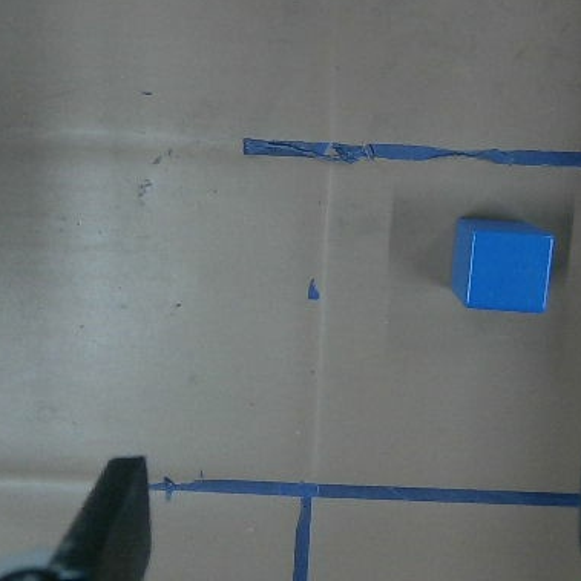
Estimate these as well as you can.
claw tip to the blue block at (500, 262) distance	28.8 centimetres
